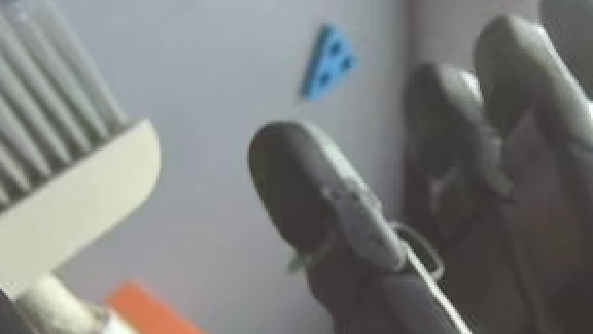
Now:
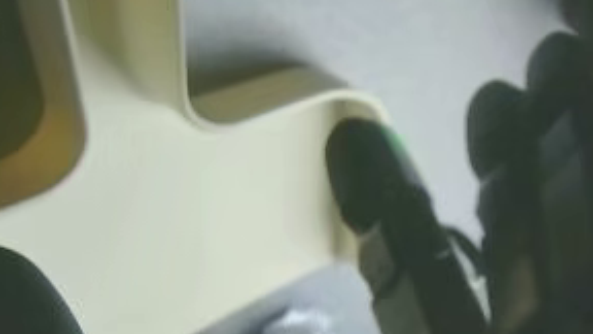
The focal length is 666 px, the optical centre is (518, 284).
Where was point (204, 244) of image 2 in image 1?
out of view
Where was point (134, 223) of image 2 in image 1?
out of view
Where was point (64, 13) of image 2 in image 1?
out of view
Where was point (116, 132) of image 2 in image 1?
out of view
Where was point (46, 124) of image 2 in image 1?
out of view
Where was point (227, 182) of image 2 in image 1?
out of view
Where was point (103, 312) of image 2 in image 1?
out of view
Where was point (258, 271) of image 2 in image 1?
out of view
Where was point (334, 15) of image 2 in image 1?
out of view
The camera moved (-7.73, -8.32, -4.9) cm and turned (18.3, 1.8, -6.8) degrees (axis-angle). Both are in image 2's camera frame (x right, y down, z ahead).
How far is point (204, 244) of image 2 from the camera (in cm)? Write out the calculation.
Match in image 1: out of view, so can't triangulate
Depth by eye: about 21.5 cm
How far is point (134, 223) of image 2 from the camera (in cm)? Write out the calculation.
Match in image 1: out of view, so can't triangulate
Depth by eye: about 18.7 cm
